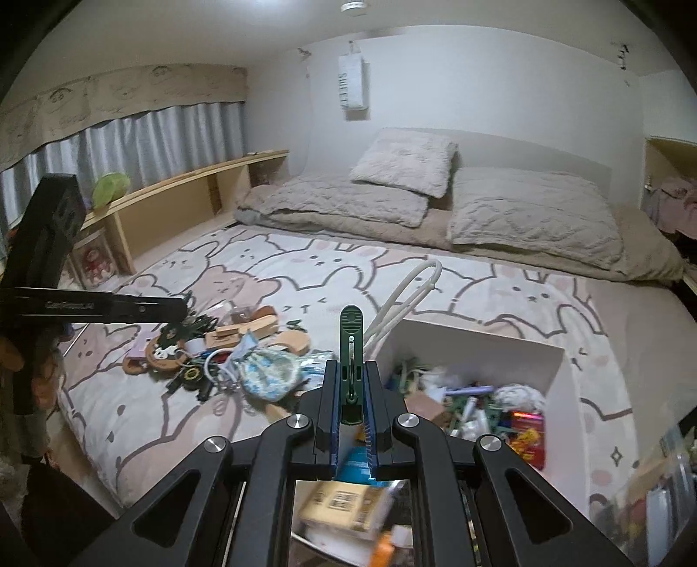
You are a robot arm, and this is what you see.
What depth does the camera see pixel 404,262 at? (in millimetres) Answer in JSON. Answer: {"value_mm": 779}
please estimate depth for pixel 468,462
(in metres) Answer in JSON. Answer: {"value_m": 0.062}
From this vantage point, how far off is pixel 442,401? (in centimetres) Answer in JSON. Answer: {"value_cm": 31.9}
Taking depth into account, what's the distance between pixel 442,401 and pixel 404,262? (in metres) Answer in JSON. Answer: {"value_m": 0.521}
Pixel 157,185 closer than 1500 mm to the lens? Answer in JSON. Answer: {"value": true}
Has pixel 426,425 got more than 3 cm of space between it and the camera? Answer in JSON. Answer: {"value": true}
